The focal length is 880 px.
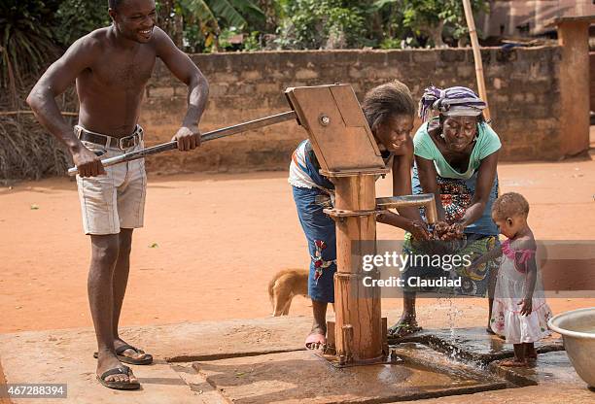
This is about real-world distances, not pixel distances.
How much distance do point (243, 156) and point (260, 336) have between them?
10.2 m

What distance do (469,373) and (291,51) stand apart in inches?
436

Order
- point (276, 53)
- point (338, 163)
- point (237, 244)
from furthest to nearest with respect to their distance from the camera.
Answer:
1. point (276, 53)
2. point (237, 244)
3. point (338, 163)

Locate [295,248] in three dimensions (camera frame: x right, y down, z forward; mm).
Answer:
(-22, 424, 8125)

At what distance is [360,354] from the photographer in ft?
12.5

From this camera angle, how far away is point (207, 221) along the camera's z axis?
9711 mm

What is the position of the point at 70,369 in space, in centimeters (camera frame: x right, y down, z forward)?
(-97, 72, 378)

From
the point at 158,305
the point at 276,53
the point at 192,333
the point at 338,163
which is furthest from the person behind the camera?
the point at 276,53

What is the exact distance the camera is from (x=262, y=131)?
1429cm

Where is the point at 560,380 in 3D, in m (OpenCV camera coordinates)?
(1.07, 0.73, 3.61)

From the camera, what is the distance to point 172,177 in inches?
551

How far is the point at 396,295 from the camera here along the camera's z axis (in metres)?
5.16

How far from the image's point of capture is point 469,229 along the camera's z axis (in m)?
4.53

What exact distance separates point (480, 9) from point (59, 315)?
16.3 meters

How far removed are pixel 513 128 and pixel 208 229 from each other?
7.52 m

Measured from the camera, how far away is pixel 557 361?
3.89 m

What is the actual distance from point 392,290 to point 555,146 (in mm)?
10911

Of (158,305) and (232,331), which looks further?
(158,305)

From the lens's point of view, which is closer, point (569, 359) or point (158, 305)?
point (569, 359)

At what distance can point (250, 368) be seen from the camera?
12.7 feet

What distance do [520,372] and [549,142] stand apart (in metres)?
12.0

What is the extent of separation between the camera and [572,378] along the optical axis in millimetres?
3627
